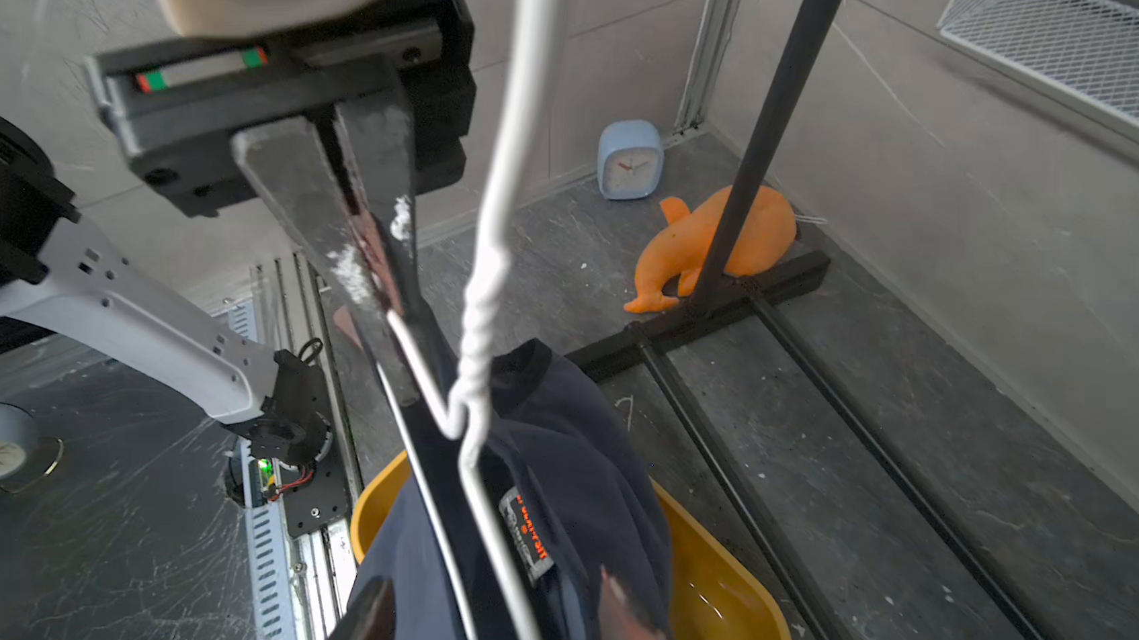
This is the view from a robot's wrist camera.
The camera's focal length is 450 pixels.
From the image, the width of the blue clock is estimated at 3.8 inches.
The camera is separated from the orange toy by 21.8 inches.
